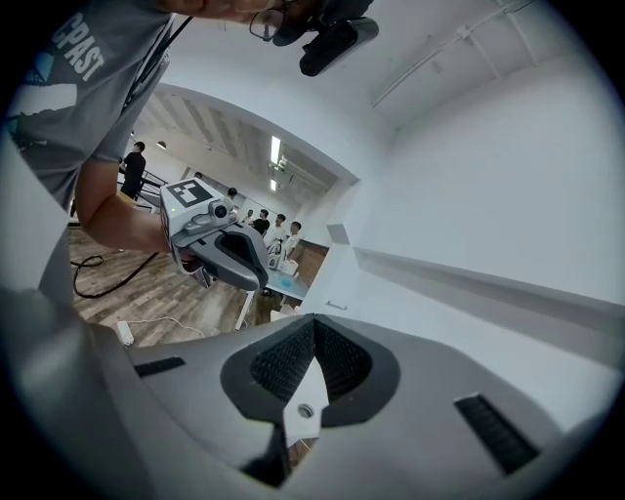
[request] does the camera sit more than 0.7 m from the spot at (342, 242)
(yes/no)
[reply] yes
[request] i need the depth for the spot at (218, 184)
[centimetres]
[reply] 481.0
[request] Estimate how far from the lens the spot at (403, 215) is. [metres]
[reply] 0.877
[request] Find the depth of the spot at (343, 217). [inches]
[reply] 50.7
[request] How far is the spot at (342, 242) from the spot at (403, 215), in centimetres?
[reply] 64.1
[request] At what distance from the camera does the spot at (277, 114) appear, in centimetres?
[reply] 102.7
